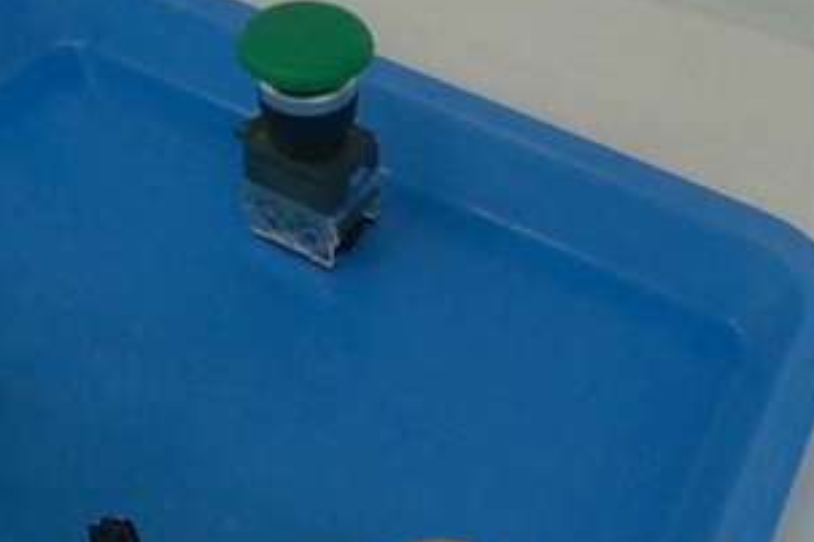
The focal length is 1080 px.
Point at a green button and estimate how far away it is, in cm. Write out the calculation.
Pixel: (300, 47)
Endpoints: (238, 48), (373, 48)
Span in pixels = 373 - 238 = 135 px
Physical span ≈ 3.6 cm
Distance from the camera = focal length × physical span / span in pixels = 1080 × 3.6 / 135 = 28.8 cm
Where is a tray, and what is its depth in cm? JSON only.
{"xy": [564, 362], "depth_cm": 32.9}
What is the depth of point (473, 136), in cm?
35.3
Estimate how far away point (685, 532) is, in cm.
28.7
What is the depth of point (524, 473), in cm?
30.4
